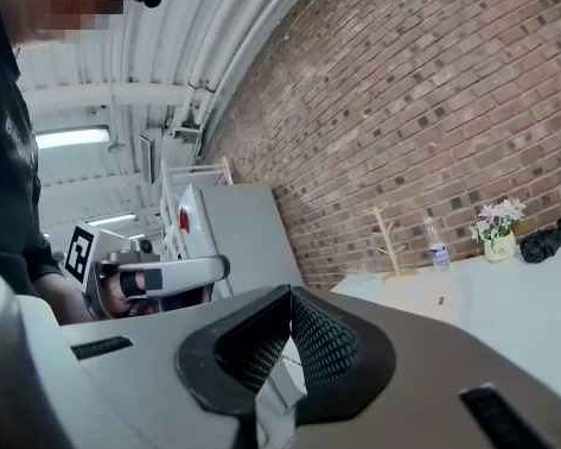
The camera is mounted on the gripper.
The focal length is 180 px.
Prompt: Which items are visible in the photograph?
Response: Gripper jaws, plastic bottle, potted flowers, wooden stand, black bundle, handheld device, part of a person

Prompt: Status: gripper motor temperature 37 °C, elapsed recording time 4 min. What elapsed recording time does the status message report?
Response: 4 min

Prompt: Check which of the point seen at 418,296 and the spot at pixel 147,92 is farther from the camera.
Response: the spot at pixel 147,92

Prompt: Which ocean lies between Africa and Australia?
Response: The Indian Ocean lies between Africa and Australia.

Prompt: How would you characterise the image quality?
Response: Brightly lit, slightly soft, and tilted

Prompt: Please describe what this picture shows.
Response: The picture shows a tilted view past a gripper's jaws towards a white surface holding several items beside a brick wall, with part of a person at the left.

